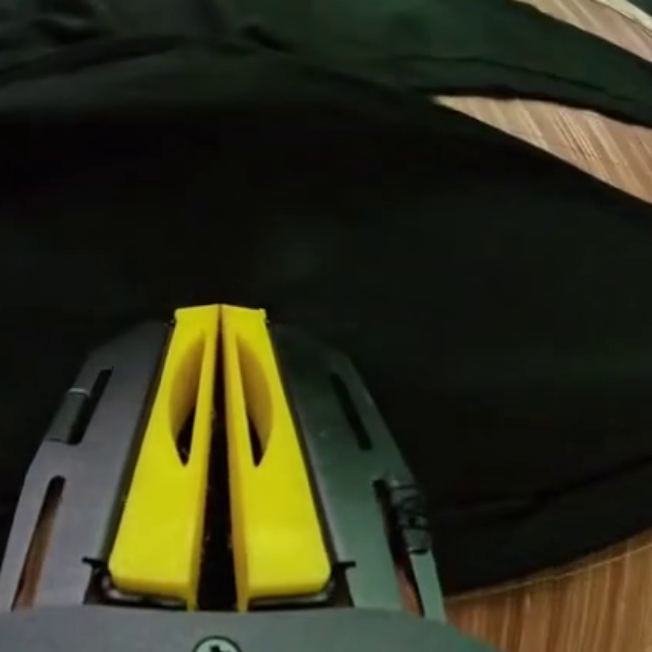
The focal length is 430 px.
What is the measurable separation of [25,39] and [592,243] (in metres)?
0.443

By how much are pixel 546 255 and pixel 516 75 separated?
0.753ft

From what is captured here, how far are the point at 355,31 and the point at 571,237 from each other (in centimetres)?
24.4

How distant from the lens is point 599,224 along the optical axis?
28.5cm

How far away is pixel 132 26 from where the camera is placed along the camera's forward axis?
0.855 ft

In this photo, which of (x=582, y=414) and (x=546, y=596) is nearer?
(x=546, y=596)

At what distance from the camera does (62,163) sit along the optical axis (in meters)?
0.183

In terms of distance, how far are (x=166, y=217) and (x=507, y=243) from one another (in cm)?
19.4

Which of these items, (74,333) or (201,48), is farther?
(201,48)

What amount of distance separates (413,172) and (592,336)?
14.3 centimetres

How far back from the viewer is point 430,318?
0.695 feet

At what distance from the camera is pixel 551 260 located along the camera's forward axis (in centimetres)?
25.4

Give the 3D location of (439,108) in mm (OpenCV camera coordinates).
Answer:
(87, -151, 283)

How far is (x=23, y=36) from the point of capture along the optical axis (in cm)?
23.0

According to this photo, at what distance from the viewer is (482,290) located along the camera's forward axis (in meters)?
0.228

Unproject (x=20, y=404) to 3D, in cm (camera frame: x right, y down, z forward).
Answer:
(-12.2, 3.3, 14.3)

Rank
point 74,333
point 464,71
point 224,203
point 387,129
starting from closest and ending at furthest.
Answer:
point 74,333, point 224,203, point 387,129, point 464,71

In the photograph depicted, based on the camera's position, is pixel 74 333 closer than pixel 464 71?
Yes

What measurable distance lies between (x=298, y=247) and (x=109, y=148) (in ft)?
0.368

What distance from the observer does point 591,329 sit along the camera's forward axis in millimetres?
238

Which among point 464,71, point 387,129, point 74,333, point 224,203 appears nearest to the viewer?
point 74,333

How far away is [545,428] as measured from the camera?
0.201 m

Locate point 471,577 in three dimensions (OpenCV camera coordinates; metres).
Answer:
(0.068, 0.106, 0.166)
